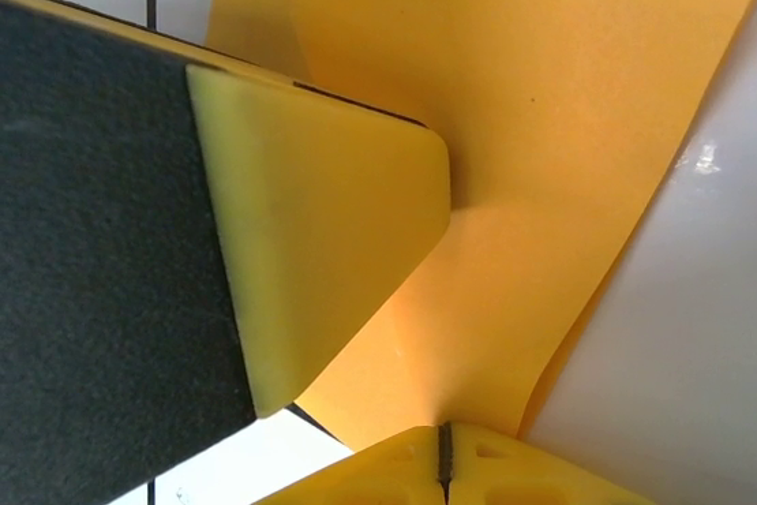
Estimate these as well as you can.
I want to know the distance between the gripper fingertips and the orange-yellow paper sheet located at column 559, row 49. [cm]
6.7

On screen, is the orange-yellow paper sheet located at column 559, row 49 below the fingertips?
no

